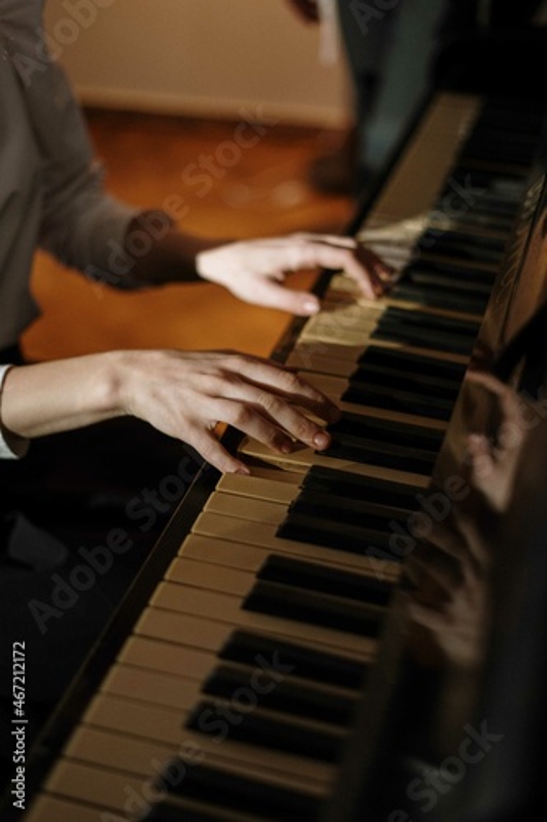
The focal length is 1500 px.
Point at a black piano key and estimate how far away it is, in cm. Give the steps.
Location: (265, 730)
Edge pixels: (191, 714), (342, 747)
Size in pixels = sqrt((342 - 191)**2 + (747 - 714)**2) = 155 px
Physical size ~ 8.5 cm
Depth = focal length * physical size / size in pixels = 1500 * 8.5 / 155 = 82.3 cm
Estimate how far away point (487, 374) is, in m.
0.96
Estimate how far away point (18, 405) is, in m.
1.05
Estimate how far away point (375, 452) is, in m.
0.99
